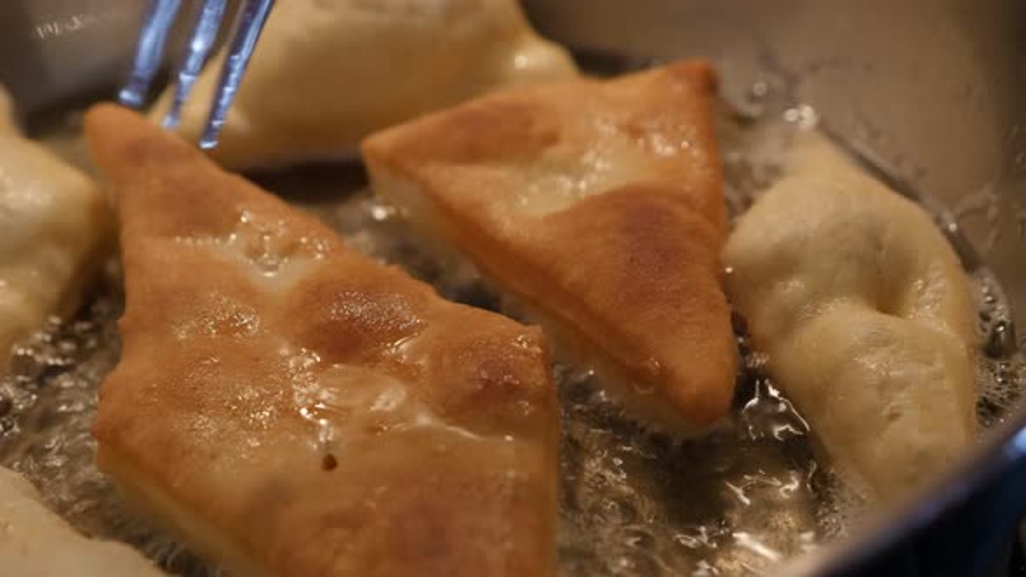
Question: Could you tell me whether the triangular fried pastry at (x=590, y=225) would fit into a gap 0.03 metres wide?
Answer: No.

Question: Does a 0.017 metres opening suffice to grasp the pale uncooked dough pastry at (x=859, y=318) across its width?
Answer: No.

